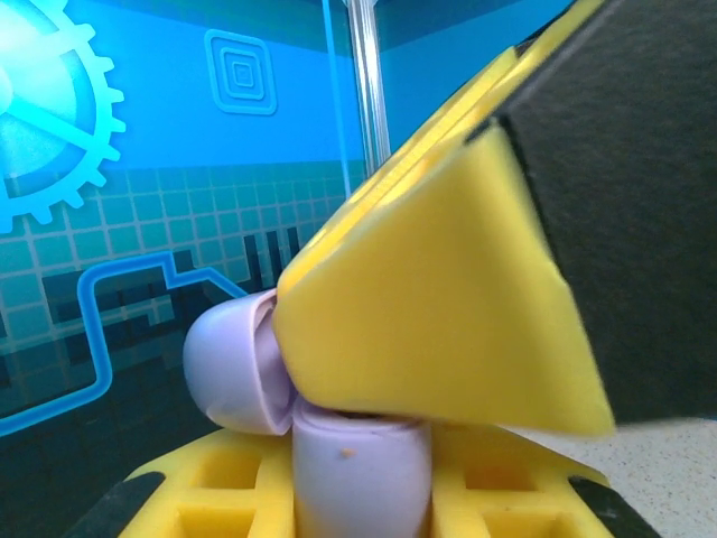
Q1. Nearer to camera: the spot at x=494, y=18, or the spot at x=52, y=65?
A1. the spot at x=52, y=65

Q2. Is the spot at x=248, y=294 located more distant from the camera compared to the spot at x=99, y=193? (Y/N)
A2. Y

Q3. camera to the spot at x=230, y=343 distance pls
A3. about 0.063 meters

